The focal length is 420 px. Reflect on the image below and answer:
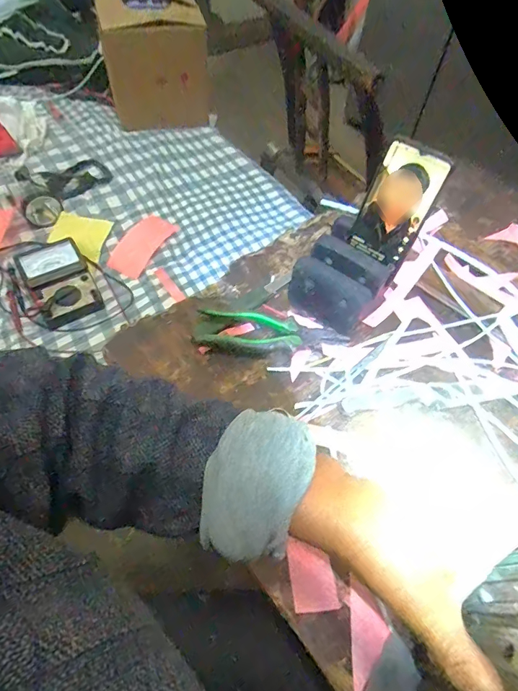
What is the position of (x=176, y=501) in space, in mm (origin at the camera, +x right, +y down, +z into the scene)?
(-57, 108, 290)

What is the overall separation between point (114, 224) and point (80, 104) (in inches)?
22.12

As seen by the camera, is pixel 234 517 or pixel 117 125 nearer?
pixel 234 517

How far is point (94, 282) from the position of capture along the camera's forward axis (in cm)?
82.0

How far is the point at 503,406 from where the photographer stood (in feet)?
1.671

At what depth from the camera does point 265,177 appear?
1047 mm

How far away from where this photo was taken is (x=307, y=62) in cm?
91.5

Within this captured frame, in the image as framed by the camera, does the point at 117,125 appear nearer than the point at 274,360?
No

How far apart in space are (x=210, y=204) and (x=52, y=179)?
37.8 cm

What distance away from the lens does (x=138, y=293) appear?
0.843 metres

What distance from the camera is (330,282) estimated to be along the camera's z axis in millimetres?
518

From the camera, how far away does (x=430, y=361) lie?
0.526m

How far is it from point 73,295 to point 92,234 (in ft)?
0.567

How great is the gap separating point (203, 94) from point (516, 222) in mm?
1094

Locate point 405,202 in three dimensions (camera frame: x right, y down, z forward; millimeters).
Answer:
(173, -170, 498)

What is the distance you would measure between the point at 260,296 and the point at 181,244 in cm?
39.7

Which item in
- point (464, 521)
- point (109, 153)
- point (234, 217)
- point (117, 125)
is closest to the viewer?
point (464, 521)

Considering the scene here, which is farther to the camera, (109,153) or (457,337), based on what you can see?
(109,153)

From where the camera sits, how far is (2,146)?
1.030 meters

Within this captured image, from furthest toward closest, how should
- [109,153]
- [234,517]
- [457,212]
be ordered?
[109,153] > [457,212] > [234,517]

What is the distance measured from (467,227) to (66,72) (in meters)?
1.250

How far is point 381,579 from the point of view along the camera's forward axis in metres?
0.262

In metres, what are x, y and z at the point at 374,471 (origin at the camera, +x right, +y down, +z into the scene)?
(0.133, 0.144, 0.482)
